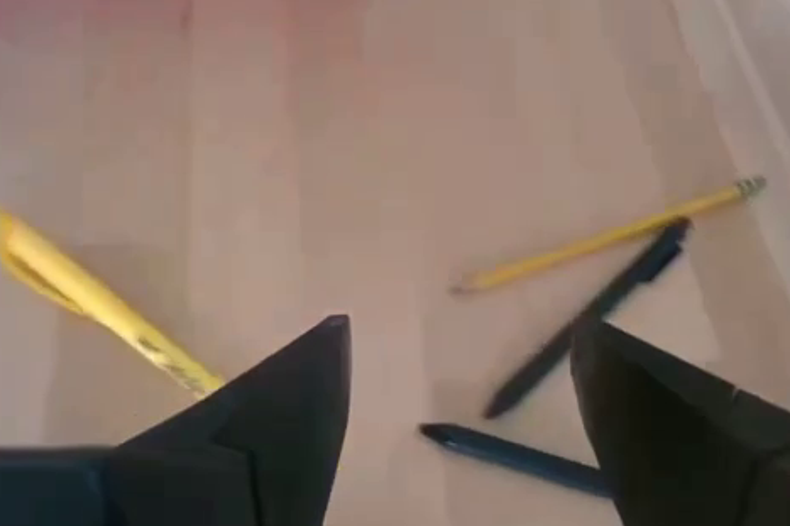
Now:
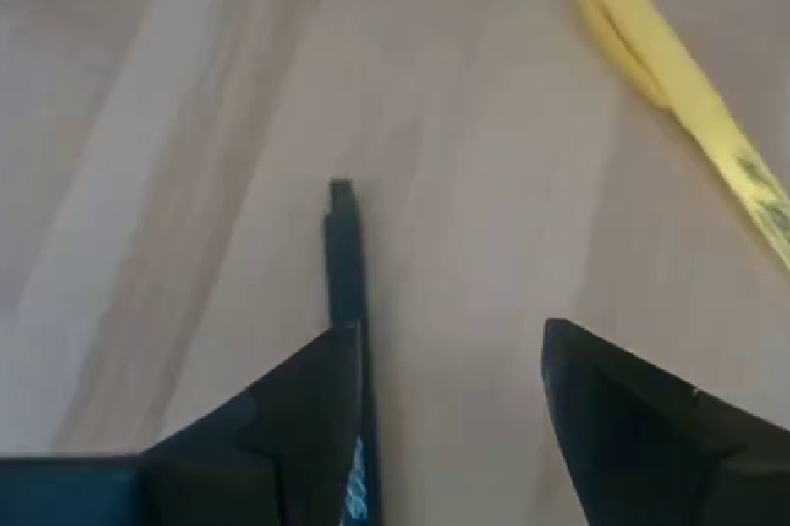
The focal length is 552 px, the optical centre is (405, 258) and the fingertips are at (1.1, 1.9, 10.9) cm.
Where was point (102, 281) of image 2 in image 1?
out of view
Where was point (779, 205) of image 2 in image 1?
[173, 363]
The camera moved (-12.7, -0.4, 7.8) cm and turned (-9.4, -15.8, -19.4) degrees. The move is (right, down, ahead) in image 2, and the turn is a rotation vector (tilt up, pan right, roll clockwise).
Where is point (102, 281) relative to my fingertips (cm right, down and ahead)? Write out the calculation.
Match in image 1: out of view, so can't triangulate
Depth: about 13.6 cm
Right of the camera = (x - centre x) * depth / focal length = (102 - 405) * 13.6 / 552 = -7.5 cm
Down from the camera = (y - centre y) * depth / focal length = (281 - 258) * 13.6 / 552 = 0.6 cm
Offset = (right, down, depth) - fingertips = (-7.5, 0.6, 13.6) - (1.1, 1.9, 10.9) = (-8.6, -1.3, 2.7) cm
If I closed now, would that point be between the fingertips? no
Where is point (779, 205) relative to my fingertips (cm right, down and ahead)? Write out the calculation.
Match in image 1: (173, 363)
Lens distortion: small
Without the rotation = (173, 363) rotated by (9.4, 15.8, 19.4) degrees = (331, 216)
Shift in x = 331 - 779 = -448 px
Pixels from centre = 331 - 405 = -74 px
Depth = (focal length * move right - pixels from centre * move ahead) / shift = (552 * (-12.7) - (-74) * 7.8) / (-448) = (-7010.4 - (-577.2)) / (-448) = -6433.2 / (-448) = 14.4 cm
Right of the camera = (x - centre x) * depth / focal length = (779 - 405) * 14.4 / 552 = 9.8 cm
Down from the camera = (y - centre y) * depth / focal length = (205 - 258) * 14.4 / 552 = -1.4 cm
Offset = (right, down, depth) - fingertips = (9.8, -1.4, 14.4) - (1.1, 1.9, 10.9) = (8.7, -3.3, 3.5) cm
If I closed now, would that point be between the fingertips? no
